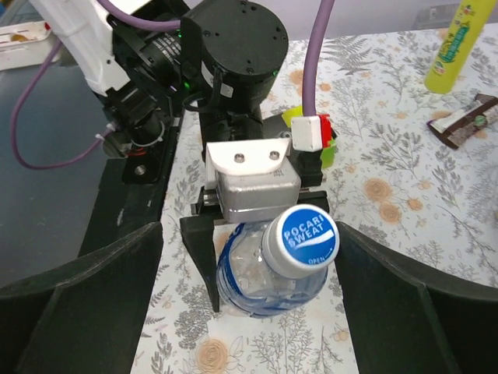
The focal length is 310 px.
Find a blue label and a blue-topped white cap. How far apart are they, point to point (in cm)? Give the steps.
Blue label: at (308, 233), depth ≈ 13.0 cm
Blue-topped white cap: at (299, 245), depth ≈ 12.8 cm
Offset in the image plane ≈ 0.6 cm
Depth offset = 13.0 - 12.8 = 0.2 cm
Straight-line distance = √(offset in the image plane² + depth offset²) = √(0.6² + 0.2²) = 0.6 cm
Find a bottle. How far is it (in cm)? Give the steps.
Location: (472, 15)
Edge pixels: (446, 36), (470, 49)
Size in the image = √((470 - 446)² + (49 - 36)²) = 27 px
Real size ≈ 4.0 cm
Distance = focal length × real size / size in the image = 310 × 4.0 / 27 = 45.9 cm
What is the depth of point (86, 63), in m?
0.40
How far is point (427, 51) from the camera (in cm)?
59.0
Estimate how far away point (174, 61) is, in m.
0.26
